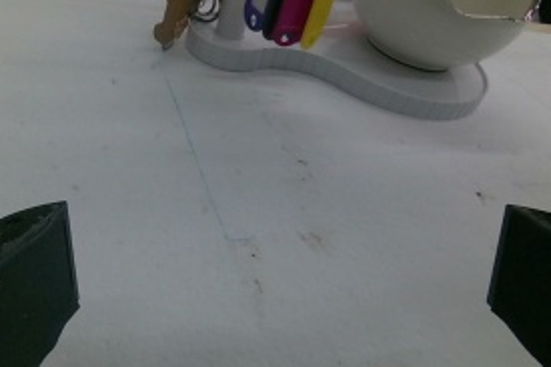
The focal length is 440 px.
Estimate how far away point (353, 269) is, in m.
0.202
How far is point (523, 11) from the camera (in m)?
0.313
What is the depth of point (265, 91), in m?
0.292
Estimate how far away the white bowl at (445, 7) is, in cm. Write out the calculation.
Physical span ≈ 12.2 cm
Opposite edges: (357, 13), (531, 13)
Span in the image = 531 - 357 = 174 px
Depth = focal length * physical span / span in the image = 440 * 12.2 / 174 = 30.9 cm
